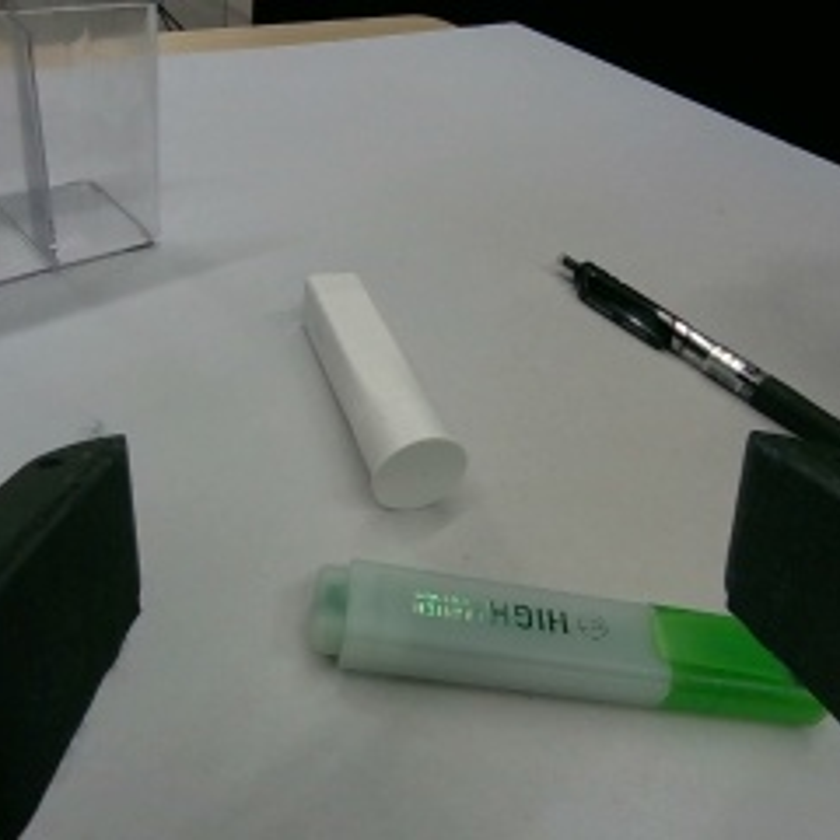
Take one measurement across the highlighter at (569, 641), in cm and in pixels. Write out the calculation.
Actual size ≈ 2.3 cm
Edge pixels: (562, 698), (575, 597)
Size in the image = √((575 − 562)² + (698 − 597)²) = 102 px
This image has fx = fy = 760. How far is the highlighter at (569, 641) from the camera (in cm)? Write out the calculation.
Depth = focal length × actual size ÷ size in the image = 760 × 2.3 ÷ 102 = 17.1 cm
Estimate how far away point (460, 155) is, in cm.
40.5
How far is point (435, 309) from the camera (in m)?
0.290
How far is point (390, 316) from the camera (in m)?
0.282
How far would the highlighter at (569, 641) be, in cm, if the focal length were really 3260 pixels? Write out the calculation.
Depth = focal length × actual size ÷ size in the image = 3260 × 2.3 ÷ 102 = 73.5 cm
